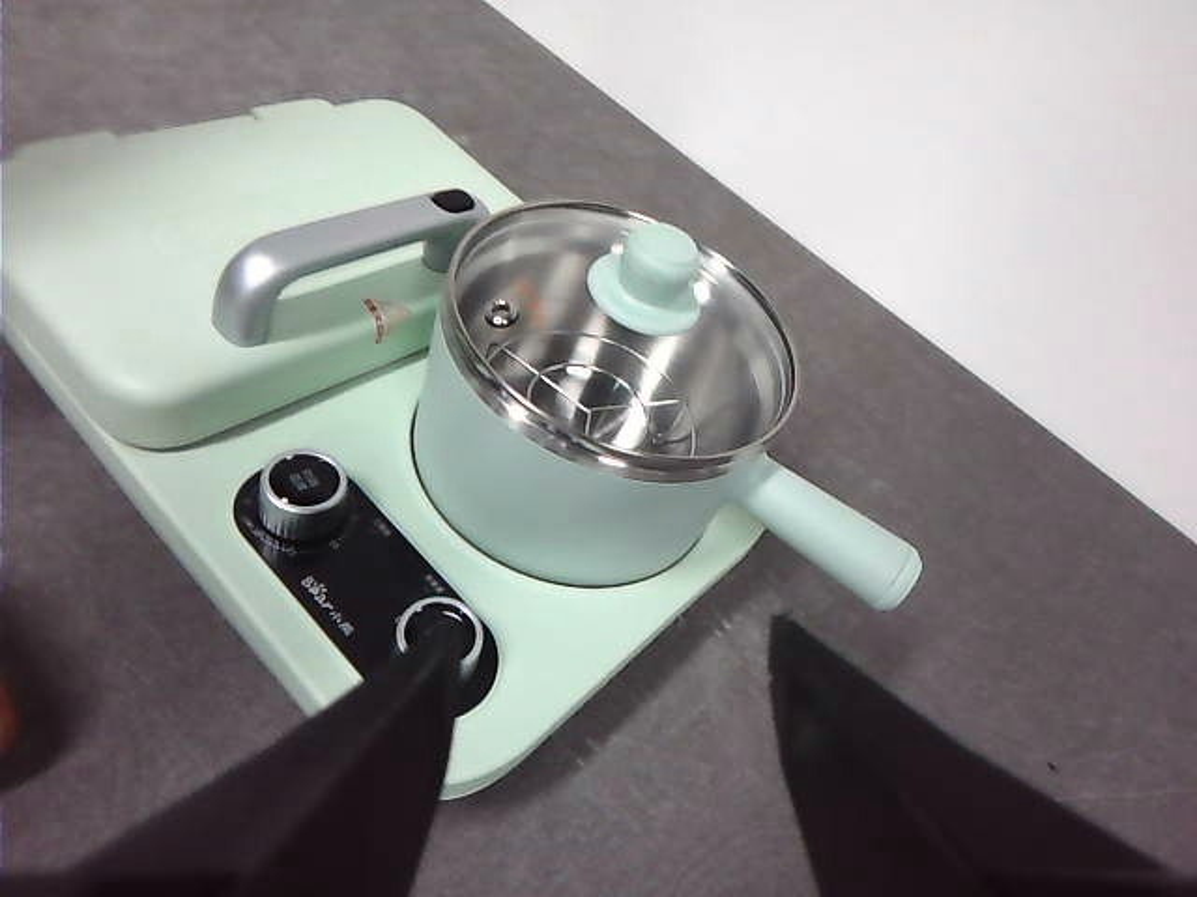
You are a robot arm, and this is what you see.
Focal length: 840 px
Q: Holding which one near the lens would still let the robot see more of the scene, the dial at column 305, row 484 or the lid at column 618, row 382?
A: The dial
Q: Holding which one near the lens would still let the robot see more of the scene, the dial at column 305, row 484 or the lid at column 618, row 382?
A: The dial
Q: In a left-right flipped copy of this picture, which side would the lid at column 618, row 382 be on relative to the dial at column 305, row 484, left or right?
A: Left
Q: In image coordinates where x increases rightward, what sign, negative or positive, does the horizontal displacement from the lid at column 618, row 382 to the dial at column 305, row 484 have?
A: Negative
